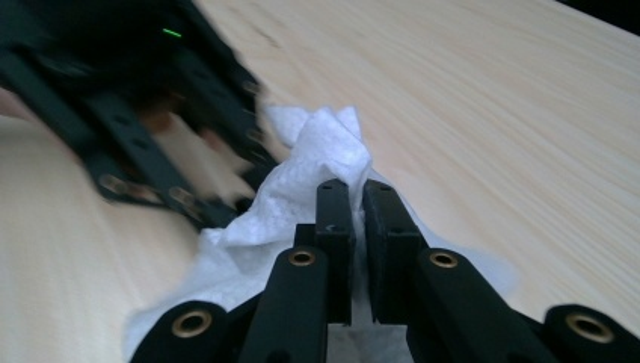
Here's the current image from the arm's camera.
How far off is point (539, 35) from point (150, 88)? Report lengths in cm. 38.4
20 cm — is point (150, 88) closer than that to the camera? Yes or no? Yes.
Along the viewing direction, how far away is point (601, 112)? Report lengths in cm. 27.0
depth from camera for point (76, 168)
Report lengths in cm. 20.9
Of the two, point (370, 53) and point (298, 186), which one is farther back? point (370, 53)
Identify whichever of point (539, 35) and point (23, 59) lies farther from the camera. point (539, 35)
